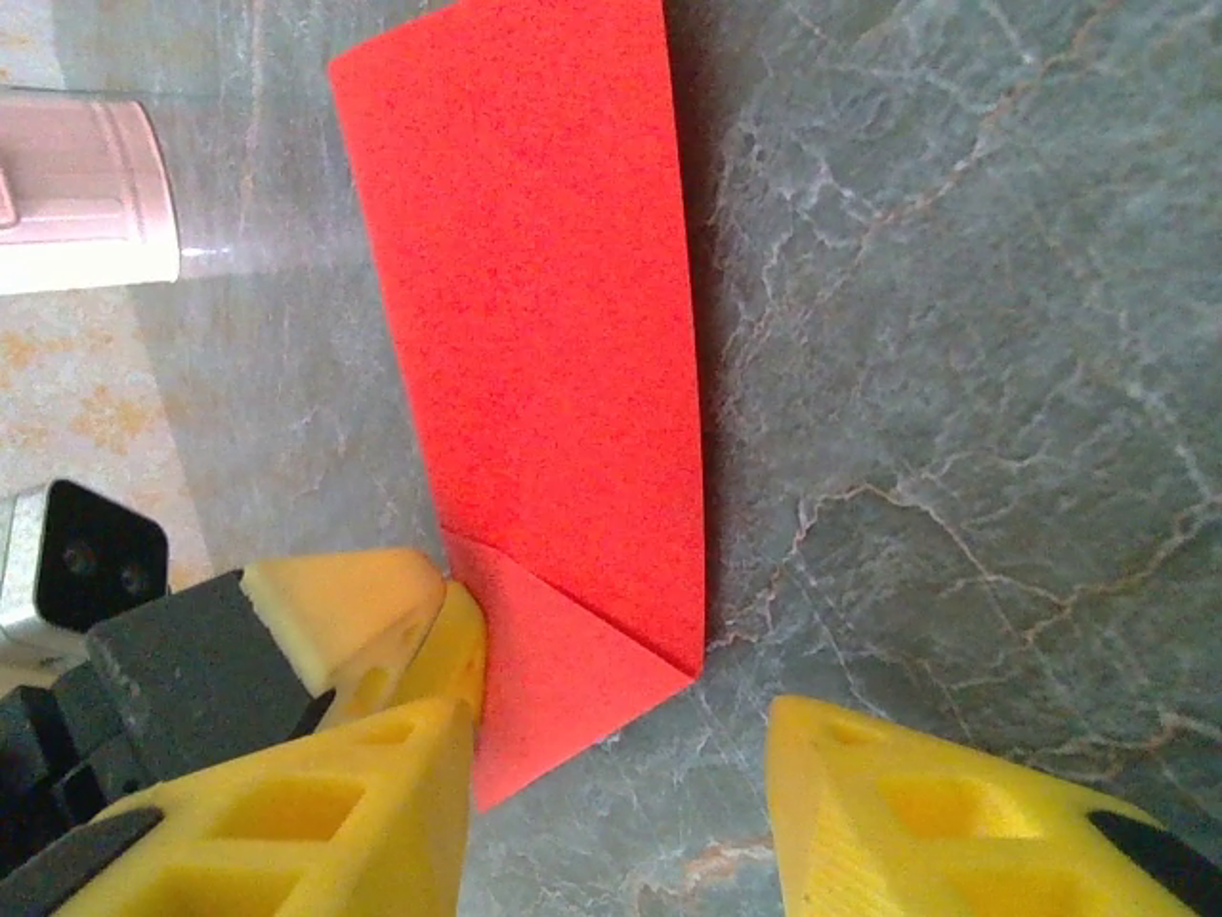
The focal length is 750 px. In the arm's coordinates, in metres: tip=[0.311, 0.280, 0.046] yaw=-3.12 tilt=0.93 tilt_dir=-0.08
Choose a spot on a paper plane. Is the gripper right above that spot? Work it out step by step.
Paper plane: at (535, 325)
Going straight down, the gripper lands at: (778, 648)
Error right in the picture ≈ -0.053 m
Error up in the picture ≈ 0.040 m
Picture right, in the arm's axes = (cos(yaw), sin(yaw)) = (cos(-3.12), sin(-3.12)) = (-1.000, -0.022)
Picture up, in the arm's axes = (-sin(yaw), cos(yaw)) = (0.022, -1.000)
Move = error right × picture right + error up × picture up = -0.053 × (-1.000, -0.022) + 0.040 × (0.022, -1.000) = (0.054, -0.039) m
Goal = tip + move = (0.311, 0.280) + (0.054, -0.039) = (0.365, 0.241) m
Distance to move = √(0.054² + (-0.039)²) = 0.067 m
Lined up (within 0.02 m)? 0.067 ≥ 0.02, so no
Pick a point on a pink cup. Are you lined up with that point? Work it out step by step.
Pink cup: at (77, 191)
Going straight down, the gripper lands at: (778, 648)
Error right in the picture ≈ -0.382 m
Error up in the picture ≈ 0.055 m
Picture right, in the arm's axes = (cos(yaw), sin(yaw)) = (cos(-3.12), sin(-3.12)) = (-1.000, -0.022)
Picture up, in the arm's axes = (-sin(yaw), cos(yaw)) = (0.022, -1.000)
Move = error right × picture right + error up × picture up = -0.382 × (-1.000, -0.022) + 0.055 × (0.022, -1.000) = (0.383, -0.047) m
Goal = tip + move = (0.311, 0.280) + (0.383, -0.047) = (0.694, 0.233) m
Distance to move = √(0.383² + (-0.047)²) = 0.386 m
Lined up (within 0.02 m)? 0.386 ≥ 0.02, so no
